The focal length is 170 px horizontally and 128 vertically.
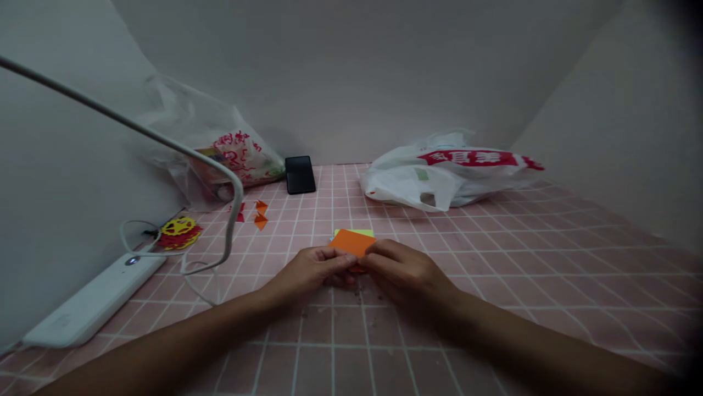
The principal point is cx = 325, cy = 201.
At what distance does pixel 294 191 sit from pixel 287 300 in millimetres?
337

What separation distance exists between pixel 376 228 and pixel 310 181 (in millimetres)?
243

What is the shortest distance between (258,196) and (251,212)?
8.8cm

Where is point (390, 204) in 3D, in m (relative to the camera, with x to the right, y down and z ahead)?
(0.152, 0.009, 0.399)

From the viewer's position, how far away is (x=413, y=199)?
300mm

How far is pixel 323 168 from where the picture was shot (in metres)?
0.579

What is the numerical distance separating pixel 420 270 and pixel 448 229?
21.1cm

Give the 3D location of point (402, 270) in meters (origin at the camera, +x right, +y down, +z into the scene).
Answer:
(0.077, 0.091, 0.169)

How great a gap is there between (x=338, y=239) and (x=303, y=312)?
0.473ft

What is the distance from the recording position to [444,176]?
313 mm

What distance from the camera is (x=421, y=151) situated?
0.426m

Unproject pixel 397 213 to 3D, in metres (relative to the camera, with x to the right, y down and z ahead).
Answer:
(0.158, 0.035, 0.374)

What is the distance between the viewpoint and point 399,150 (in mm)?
469

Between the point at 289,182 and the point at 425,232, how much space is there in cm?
36.5

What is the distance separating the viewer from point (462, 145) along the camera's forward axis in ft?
1.597

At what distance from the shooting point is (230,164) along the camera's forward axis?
0.385 meters

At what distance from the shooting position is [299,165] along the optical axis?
1.669ft

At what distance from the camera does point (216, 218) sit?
41.6cm
